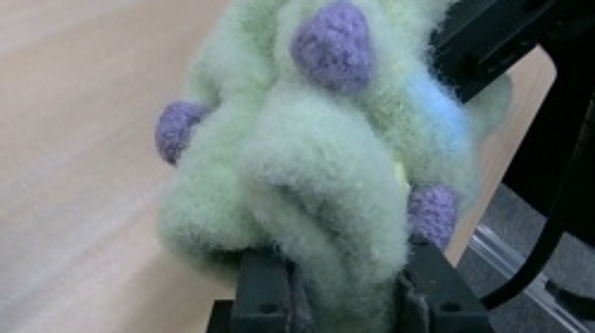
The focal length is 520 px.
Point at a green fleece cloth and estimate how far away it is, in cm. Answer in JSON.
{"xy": [317, 136], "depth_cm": 7.9}
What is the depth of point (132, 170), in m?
0.190
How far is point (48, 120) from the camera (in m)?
0.186
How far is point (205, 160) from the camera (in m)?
0.091
